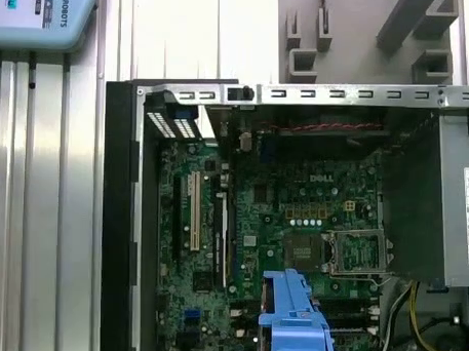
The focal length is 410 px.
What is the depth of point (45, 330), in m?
0.460
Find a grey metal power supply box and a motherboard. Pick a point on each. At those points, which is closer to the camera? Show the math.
Grey metal power supply box: pixel (464, 211), depth ≈ 32.1 cm
Motherboard: pixel (246, 215), depth ≈ 45.9 cm
Compare the depths: 32.1 < 45.9
Closer: grey metal power supply box
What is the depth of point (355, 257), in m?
0.456
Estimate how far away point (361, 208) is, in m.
0.461
